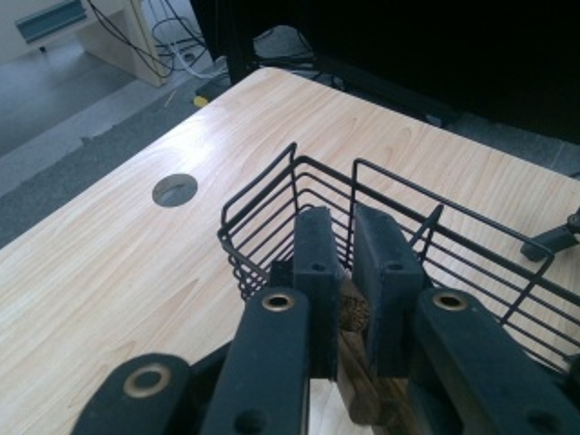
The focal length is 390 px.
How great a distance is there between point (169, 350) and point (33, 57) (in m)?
2.161

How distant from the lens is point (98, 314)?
0.344 meters

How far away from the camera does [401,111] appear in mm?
1374

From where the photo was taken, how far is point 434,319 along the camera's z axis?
0.215 feet

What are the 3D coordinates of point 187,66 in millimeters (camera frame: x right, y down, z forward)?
(-454, -674, 1758)

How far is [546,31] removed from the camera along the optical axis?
0.942 meters

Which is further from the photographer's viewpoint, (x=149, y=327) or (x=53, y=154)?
(x=53, y=154)

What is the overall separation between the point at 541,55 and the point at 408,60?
38.8cm

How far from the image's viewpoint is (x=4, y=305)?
35.6 centimetres

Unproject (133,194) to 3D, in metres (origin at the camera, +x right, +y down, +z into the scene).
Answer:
(-0.170, -0.025, 0.431)

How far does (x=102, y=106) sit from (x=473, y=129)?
143.1 cm

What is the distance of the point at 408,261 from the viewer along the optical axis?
79mm

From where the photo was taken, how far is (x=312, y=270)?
7.6 cm

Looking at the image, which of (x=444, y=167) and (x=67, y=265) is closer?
(x=67, y=265)

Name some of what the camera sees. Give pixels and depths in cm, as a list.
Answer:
- brown wooden handle (354,316): 8.7 cm

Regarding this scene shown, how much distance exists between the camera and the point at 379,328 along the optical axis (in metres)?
0.079

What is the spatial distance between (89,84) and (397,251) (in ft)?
6.436

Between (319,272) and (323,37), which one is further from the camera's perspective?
(323,37)
